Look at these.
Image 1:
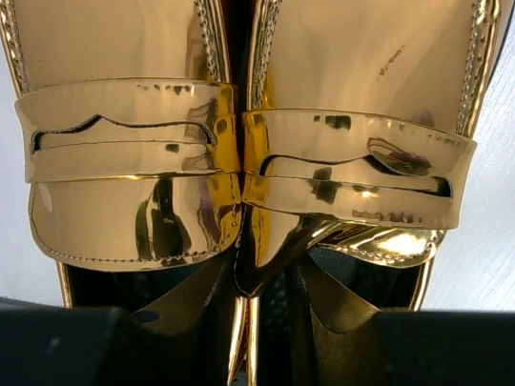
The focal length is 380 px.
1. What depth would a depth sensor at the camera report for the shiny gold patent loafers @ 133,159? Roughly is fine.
It's about 11cm away.
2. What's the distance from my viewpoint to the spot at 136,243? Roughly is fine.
11cm, roughly.
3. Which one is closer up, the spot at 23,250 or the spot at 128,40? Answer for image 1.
That would be the spot at 128,40.
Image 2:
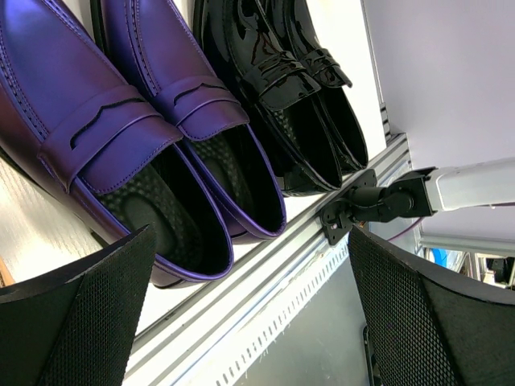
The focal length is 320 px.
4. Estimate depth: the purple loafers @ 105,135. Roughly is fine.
That's 21cm.
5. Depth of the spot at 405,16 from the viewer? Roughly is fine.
67cm, roughly.
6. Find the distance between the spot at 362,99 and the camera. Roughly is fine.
Roughly 64cm.
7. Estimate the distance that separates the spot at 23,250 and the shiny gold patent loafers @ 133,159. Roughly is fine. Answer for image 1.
The distance is about 20cm.
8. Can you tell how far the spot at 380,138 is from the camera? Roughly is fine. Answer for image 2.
Roughly 69cm.
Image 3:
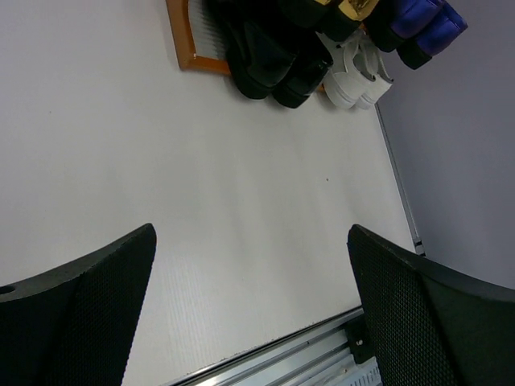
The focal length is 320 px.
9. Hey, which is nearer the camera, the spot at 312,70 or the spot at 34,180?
Going with the spot at 34,180.
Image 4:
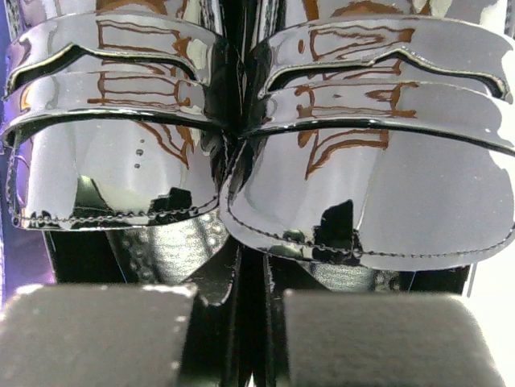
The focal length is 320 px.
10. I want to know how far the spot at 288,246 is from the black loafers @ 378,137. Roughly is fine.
~3cm
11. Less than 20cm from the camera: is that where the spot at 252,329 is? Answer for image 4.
Yes.
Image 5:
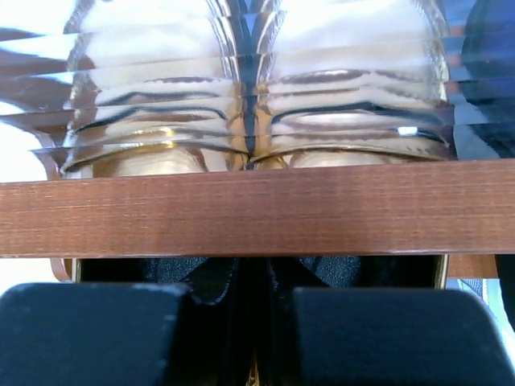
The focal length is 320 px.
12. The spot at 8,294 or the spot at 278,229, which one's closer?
The spot at 8,294, by the look of it.
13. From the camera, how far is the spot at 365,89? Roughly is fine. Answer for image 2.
It's 64cm away.
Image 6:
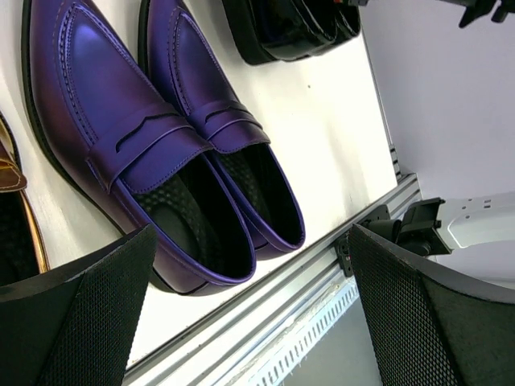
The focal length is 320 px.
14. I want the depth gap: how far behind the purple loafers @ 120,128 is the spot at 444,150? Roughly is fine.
Approximately 51cm.
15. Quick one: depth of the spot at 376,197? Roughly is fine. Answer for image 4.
About 7cm.
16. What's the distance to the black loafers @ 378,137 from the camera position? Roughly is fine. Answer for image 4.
Close to 7cm.
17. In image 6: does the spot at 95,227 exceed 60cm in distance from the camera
No.
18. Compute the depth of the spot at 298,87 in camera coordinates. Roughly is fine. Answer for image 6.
51cm.
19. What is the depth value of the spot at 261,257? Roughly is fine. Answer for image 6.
Estimated at 32cm.
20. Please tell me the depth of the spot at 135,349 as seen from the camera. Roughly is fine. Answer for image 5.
4cm or so.
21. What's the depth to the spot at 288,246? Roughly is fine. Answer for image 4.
7cm, roughly.
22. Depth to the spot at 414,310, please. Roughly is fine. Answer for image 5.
3cm, roughly.
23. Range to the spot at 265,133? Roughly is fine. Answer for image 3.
I'd say 55cm.
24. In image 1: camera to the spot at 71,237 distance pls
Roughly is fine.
About 12cm from the camera.
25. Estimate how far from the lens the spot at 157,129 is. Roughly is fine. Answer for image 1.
11cm from the camera.
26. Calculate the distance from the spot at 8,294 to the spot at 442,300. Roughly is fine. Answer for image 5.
roughly 5cm
